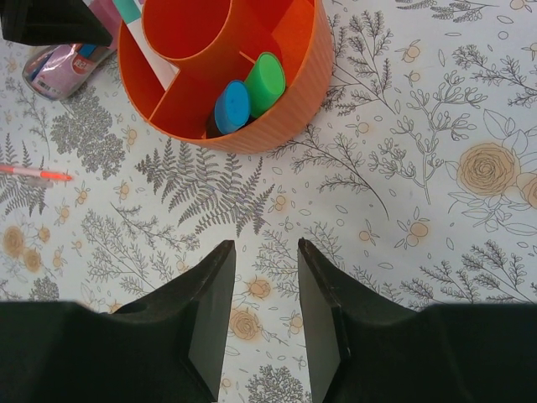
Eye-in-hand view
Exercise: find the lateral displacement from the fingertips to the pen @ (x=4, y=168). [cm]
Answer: 34.3 centimeters left
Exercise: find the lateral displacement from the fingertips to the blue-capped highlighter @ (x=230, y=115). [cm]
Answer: 2.1 centimeters left
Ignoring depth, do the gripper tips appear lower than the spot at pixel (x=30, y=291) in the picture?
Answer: no
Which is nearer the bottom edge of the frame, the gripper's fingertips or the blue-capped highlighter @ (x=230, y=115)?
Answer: the gripper's fingertips
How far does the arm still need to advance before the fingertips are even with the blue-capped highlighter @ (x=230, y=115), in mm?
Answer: 76 millimeters
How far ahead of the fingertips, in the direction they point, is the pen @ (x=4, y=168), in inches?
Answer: 8.9 inches
